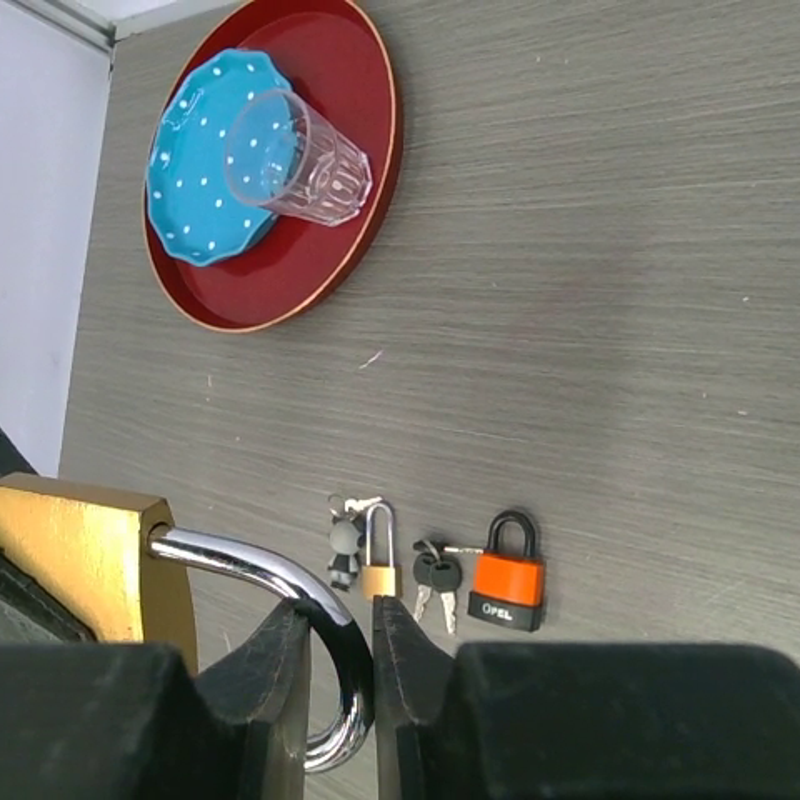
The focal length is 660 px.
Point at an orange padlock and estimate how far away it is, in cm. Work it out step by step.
Location: (507, 590)
Opposite edges: (501, 623), (528, 517)
Size in the image = sqrt((528 - 501)^2 + (623 - 517)^2) = 109 px
Real size: about 7.1 cm
Depth = focal length * real size / size in the image = 660 * 7.1 / 109 = 43.0 cm
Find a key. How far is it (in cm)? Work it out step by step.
Location: (444, 570)
Opposite edges: (445, 559), (445, 624)
Size in the image = 624 - 559 = 65 px
Real size: about 4.8 cm
Depth = focal length * real size / size in the image = 660 * 4.8 / 65 = 48.7 cm
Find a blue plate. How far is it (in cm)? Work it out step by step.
Location: (204, 225)
Opposite edges: (202, 266), (227, 51)
Size in the image = sqrt((227 - 202)^2 + (266 - 51)^2) = 216 px
Real size: about 17.5 cm
Depth = focal length * real size / size in the image = 660 * 17.5 / 216 = 53.5 cm
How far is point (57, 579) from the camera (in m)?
0.159
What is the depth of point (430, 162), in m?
0.461
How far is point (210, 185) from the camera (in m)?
0.558
